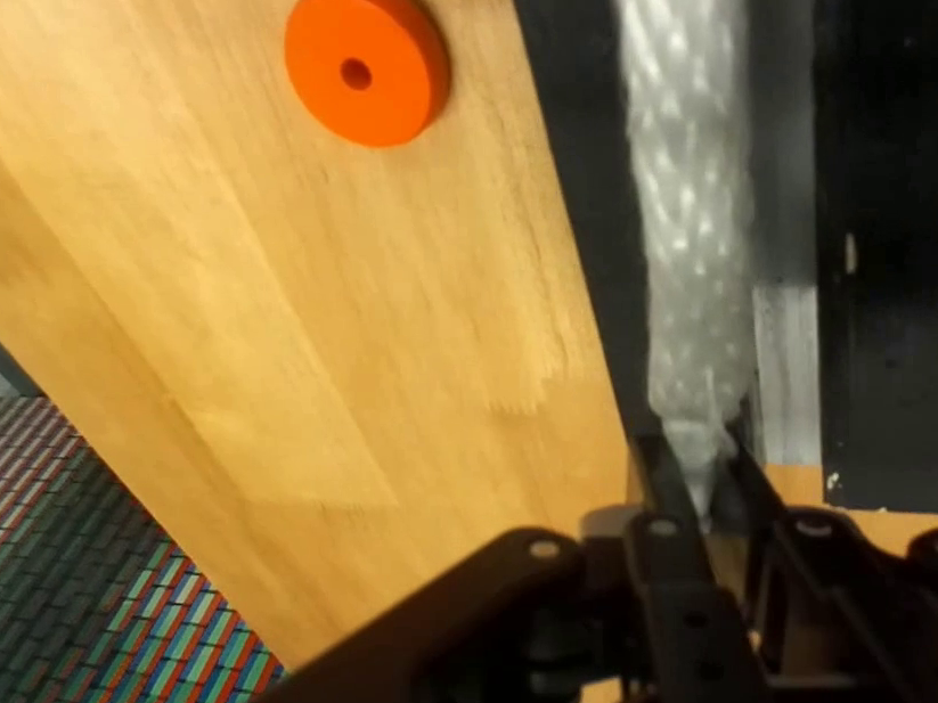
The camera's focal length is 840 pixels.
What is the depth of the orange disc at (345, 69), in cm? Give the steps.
Real span ≈ 3.8 cm
Edge pixels: (285, 69), (450, 69)
Apparent span = 450 - 285 = 165 px
Depth = focal length × real span / apparent span = 840 × 3.8 / 165 = 19.3 cm
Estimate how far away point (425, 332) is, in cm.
25.7
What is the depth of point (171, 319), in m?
0.285
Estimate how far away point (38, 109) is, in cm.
23.2
